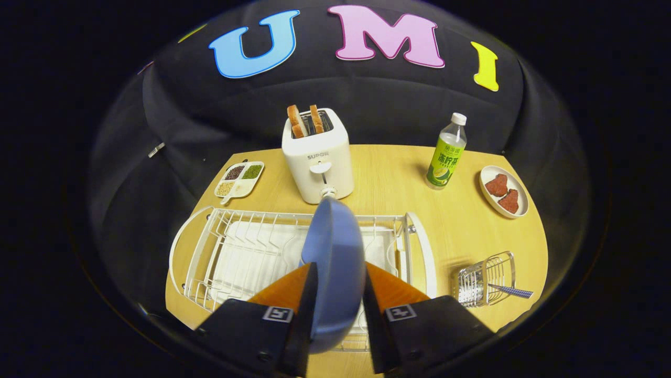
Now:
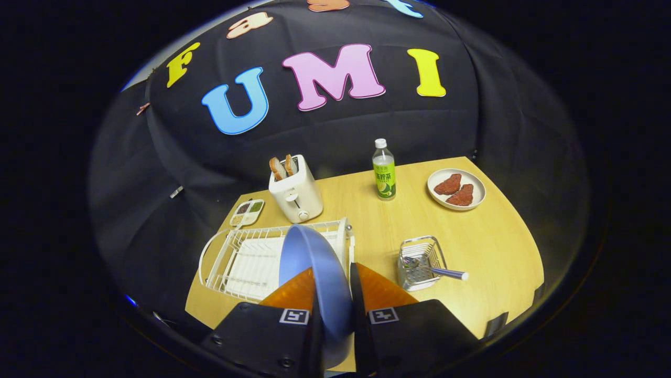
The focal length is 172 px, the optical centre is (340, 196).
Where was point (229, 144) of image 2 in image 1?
[229, 90]
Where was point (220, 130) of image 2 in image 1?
[221, 73]
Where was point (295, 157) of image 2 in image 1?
[322, 111]
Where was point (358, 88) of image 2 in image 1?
[416, 54]
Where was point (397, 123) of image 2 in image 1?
[447, 101]
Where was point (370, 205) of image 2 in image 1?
[417, 192]
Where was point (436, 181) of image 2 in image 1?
[487, 178]
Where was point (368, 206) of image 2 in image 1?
[415, 192]
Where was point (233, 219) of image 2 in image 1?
[220, 186]
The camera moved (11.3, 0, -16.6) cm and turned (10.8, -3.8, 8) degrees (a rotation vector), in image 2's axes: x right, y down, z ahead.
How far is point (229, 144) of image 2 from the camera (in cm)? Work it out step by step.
In image 1: (229, 90)
Lens distortion: too large to triangulate
Estimated depth ≈ 62.3 cm
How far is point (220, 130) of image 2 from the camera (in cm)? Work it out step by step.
In image 1: (221, 73)
Lens distortion: too large to triangulate
Estimated depth ≈ 56.8 cm
